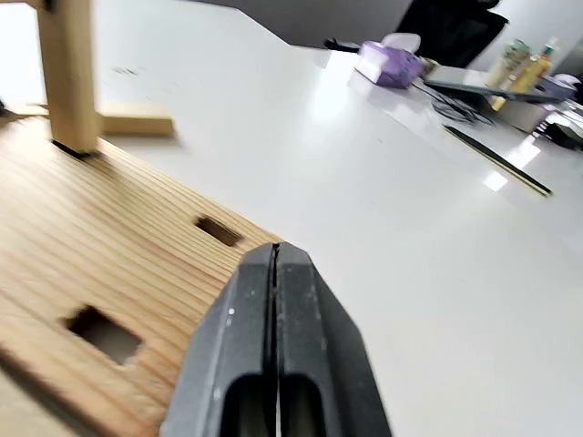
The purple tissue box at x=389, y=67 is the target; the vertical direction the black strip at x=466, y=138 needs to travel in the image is up.
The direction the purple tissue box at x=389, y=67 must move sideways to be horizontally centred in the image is left.
